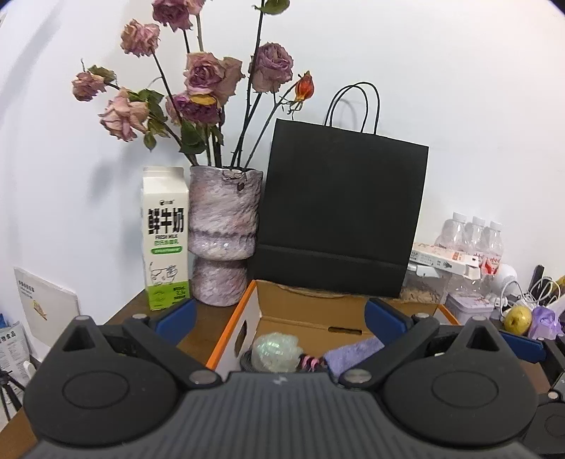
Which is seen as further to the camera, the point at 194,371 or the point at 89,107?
the point at 89,107

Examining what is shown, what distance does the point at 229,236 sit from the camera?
0.41 m

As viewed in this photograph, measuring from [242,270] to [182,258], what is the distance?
0.11 metres

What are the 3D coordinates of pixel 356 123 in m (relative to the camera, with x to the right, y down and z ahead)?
(0.150, -0.223, 0.478)

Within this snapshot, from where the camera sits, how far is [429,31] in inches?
15.78

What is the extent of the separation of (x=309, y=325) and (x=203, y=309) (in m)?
0.19

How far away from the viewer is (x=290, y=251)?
42.2cm

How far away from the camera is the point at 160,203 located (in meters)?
0.37

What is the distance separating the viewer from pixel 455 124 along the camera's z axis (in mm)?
454

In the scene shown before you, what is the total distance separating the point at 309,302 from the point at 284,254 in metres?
0.09

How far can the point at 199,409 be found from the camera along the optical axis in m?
0.05

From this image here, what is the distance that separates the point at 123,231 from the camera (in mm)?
560

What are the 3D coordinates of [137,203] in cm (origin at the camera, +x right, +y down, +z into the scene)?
(-33.0, -7.2, 54.1)

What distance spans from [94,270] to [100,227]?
0.438ft

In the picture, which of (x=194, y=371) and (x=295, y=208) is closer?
(x=194, y=371)

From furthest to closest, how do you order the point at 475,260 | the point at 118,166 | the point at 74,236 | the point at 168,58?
1. the point at 74,236
2. the point at 118,166
3. the point at 168,58
4. the point at 475,260

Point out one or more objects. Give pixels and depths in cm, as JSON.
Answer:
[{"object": "black paper bag", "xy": [339, 212], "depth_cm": 40.6}, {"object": "purple cloth", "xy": [353, 355], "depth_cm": 32.9}, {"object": "milk carton", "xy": [164, 240], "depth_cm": 38.7}, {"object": "pale green ball", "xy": [277, 351], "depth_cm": 27.8}]

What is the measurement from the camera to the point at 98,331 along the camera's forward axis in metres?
0.07
